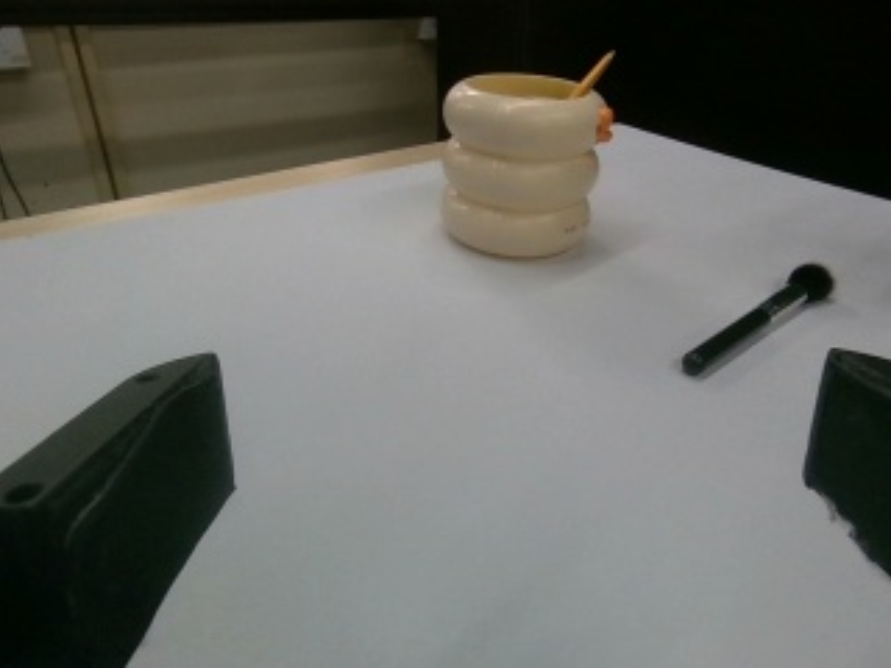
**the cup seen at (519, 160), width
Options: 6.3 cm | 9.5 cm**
9.5 cm

